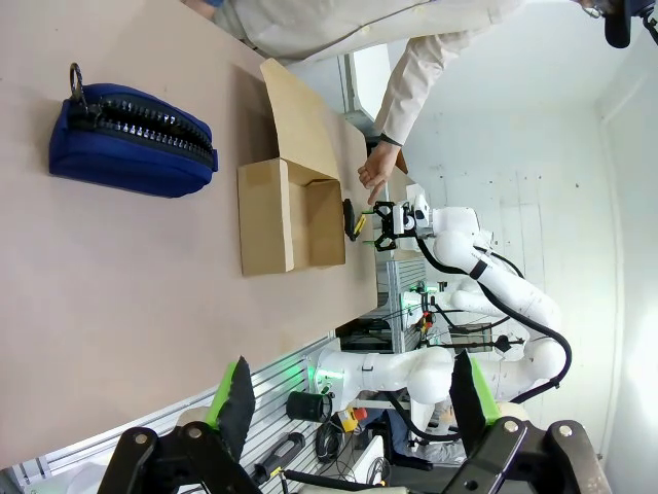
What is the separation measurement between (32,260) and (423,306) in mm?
2021

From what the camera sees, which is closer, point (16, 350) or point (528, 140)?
point (16, 350)

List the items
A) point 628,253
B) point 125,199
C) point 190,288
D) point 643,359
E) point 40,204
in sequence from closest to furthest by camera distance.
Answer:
point 40,204 → point 125,199 → point 190,288 → point 643,359 → point 628,253

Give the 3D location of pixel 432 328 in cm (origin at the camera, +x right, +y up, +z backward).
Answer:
(73.3, -54.1, -254.4)

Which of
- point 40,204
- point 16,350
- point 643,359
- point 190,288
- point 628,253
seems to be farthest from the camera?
point 628,253

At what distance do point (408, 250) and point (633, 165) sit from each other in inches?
82.30

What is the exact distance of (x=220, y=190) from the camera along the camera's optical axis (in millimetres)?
563

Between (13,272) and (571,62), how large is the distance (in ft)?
10.09

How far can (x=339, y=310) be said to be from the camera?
3.082 feet

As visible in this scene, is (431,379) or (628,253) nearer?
(431,379)

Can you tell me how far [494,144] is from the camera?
3185 mm

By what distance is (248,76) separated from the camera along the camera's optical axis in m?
0.64

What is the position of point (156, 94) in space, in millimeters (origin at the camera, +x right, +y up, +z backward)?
(-237, 218, -443)

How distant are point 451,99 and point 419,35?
2.57 metres

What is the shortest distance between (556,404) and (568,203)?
202.5cm

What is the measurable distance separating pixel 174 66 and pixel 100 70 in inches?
5.38

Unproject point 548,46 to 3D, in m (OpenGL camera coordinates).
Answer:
(1.474, 1.382, -1.922)

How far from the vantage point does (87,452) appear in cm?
41.3

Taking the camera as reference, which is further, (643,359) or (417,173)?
(417,173)

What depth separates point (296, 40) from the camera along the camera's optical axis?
0.69m

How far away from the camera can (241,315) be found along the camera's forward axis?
588mm

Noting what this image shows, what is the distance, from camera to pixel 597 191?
9.173 ft

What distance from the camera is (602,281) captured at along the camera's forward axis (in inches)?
111.54
